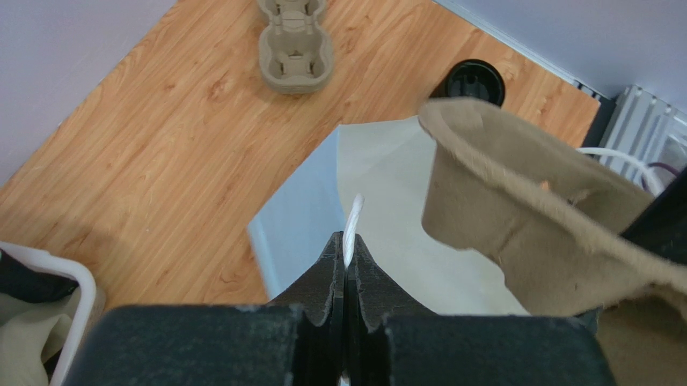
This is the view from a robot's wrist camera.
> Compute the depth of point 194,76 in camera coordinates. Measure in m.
approx. 0.548 metres
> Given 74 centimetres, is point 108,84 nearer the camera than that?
yes
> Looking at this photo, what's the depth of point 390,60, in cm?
approx. 59.0 centimetres
